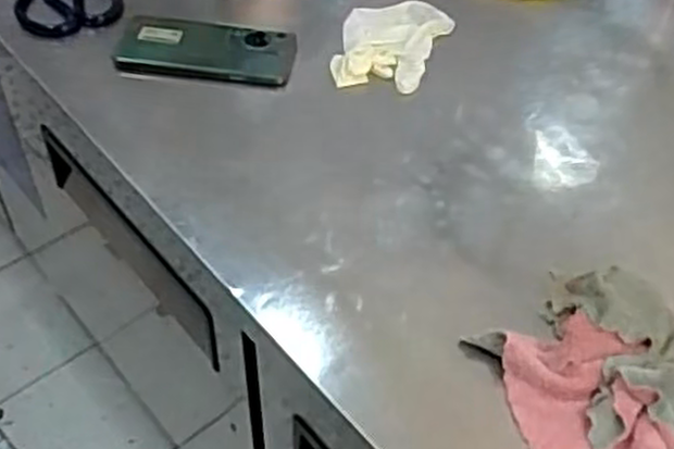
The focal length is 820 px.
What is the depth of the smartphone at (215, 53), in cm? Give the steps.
Edges: (118, 42), (294, 62)
Real size across the line of sight ≈ 17.7 cm
Size in pixels = √((294 − 118)² + (62 − 42)²) = 177 px
Depth = focal length × real size ÷ size in pixels = 820 × 17.7 ÷ 177 = 82.0 cm
